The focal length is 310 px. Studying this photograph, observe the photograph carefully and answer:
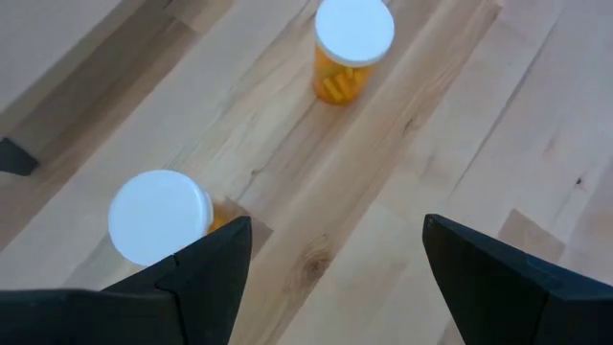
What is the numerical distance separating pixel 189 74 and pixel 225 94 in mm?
31

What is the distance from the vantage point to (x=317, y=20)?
17.0cm

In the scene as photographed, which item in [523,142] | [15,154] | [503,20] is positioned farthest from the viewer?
[503,20]

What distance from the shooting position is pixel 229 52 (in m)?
0.234

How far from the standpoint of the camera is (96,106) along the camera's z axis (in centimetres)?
21.9

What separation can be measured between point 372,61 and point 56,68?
18.1cm

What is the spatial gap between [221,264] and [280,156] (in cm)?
14.8

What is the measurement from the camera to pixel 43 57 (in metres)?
0.176

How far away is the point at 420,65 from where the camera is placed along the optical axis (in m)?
0.244

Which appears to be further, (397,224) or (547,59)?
(547,59)

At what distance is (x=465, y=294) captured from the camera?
0.082m

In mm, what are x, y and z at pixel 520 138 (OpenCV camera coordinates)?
(163, -29, 238)

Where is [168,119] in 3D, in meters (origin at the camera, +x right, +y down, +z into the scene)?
(-0.101, -0.040, 0.221)

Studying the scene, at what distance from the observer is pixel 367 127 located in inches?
9.07

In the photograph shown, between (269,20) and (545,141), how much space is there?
235mm

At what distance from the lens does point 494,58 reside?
0.250 meters

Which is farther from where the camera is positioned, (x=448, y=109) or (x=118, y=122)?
(x=448, y=109)

